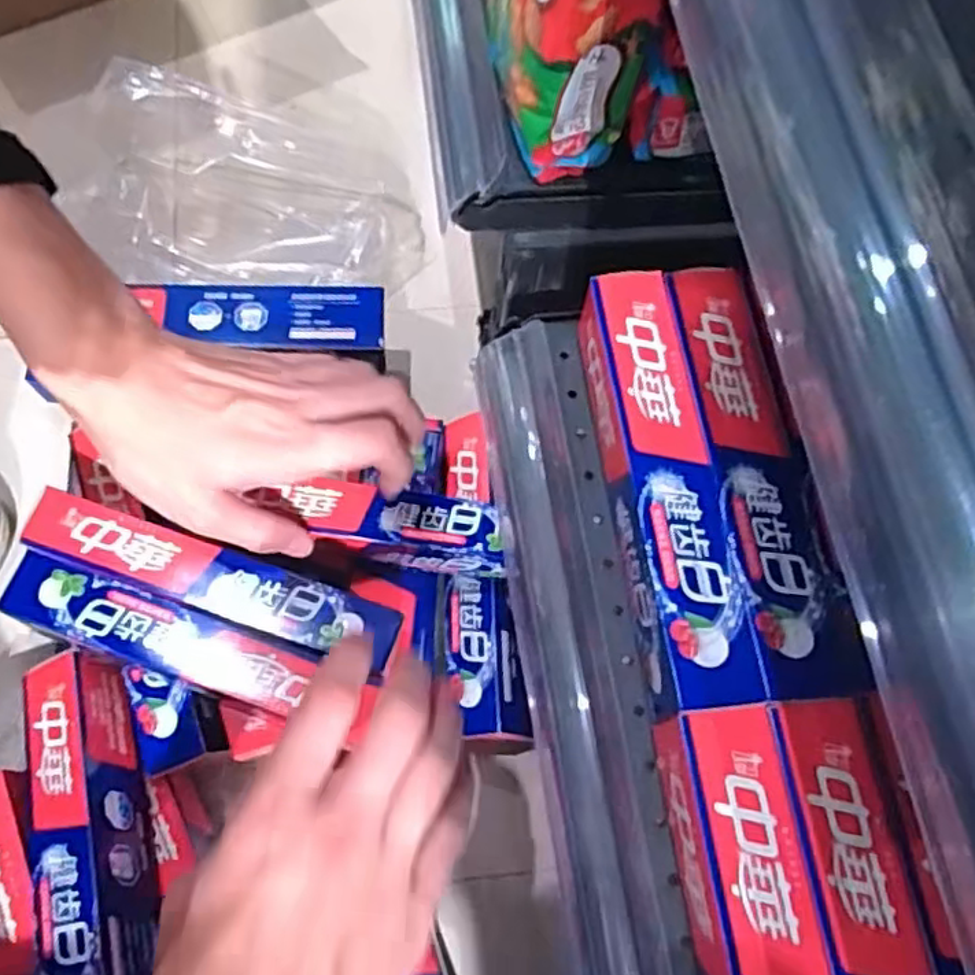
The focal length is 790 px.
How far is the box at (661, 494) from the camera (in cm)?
38.6
